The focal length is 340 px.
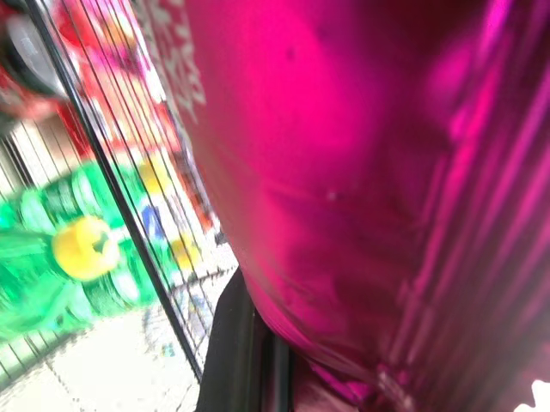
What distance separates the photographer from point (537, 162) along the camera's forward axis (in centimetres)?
4.0

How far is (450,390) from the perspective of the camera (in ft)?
0.20

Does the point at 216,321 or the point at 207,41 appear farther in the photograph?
the point at 216,321

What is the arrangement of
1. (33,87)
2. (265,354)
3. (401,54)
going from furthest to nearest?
(33,87) > (265,354) > (401,54)

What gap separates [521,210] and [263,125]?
0.114ft

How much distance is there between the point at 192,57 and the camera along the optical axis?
0.140ft

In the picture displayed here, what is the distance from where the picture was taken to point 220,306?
0.07 meters

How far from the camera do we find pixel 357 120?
41mm

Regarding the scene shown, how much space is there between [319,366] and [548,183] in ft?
0.16

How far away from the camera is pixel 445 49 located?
3.6cm

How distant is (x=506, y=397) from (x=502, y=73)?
55 millimetres

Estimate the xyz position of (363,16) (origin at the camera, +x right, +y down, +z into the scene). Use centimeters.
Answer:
(1.0, -2.0, 3.5)

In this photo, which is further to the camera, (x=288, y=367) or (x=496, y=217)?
(x=288, y=367)

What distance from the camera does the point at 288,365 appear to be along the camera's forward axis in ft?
0.21

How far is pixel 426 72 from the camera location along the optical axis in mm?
38

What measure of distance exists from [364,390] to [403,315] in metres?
0.02

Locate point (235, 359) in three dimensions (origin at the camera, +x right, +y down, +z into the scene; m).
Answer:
(-0.006, 0.028, 0.061)

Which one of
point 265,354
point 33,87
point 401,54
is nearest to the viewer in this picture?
point 401,54

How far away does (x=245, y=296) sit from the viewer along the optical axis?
0.233 feet

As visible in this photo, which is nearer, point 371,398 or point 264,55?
point 264,55

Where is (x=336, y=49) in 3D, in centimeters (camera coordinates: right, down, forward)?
(0.7, -1.7, 3.7)
